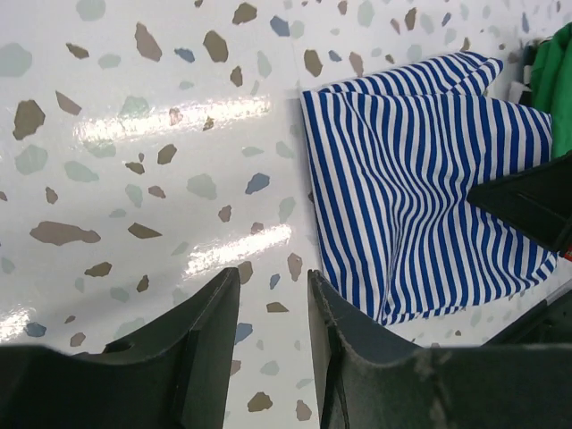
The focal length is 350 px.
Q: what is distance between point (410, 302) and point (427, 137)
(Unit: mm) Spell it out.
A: One hundred thirty-nine millimetres
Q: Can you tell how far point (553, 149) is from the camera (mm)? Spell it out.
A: Three hundred twenty-five millimetres
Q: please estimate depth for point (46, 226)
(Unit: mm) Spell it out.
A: One hundred eighty millimetres
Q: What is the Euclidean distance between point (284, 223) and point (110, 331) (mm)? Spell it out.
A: One hundred twenty-seven millimetres
